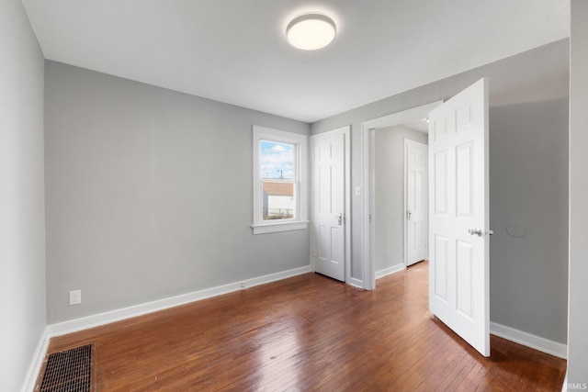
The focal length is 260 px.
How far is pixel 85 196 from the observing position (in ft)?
8.25

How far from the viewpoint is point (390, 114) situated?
3.22 m

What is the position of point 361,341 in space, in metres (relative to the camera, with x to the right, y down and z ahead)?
(0.59, 1.27, 2.27)

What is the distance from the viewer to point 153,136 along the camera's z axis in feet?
9.50

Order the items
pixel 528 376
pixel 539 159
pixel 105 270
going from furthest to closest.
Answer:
pixel 105 270 > pixel 539 159 > pixel 528 376

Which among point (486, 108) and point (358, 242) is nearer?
point (486, 108)

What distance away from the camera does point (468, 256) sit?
222 cm

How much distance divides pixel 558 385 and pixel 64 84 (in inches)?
180

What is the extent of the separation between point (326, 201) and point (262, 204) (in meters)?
1.00

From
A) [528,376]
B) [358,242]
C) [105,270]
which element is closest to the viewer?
[528,376]

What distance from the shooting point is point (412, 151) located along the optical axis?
478cm

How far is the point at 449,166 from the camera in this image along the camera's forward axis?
8.07 ft

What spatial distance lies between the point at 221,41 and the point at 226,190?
1.84 meters

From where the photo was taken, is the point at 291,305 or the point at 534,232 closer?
the point at 534,232

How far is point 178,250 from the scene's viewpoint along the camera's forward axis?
121 inches

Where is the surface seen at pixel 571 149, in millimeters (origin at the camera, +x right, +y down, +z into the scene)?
(1489, -252, 1404)

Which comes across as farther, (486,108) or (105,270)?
(105,270)

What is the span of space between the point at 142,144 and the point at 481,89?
321cm

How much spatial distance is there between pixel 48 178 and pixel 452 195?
3.67 m

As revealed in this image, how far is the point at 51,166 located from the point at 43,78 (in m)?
0.77

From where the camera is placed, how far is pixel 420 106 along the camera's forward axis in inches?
115

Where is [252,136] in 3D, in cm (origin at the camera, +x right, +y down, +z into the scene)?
(-59, -84, 370)

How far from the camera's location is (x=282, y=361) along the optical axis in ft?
6.63
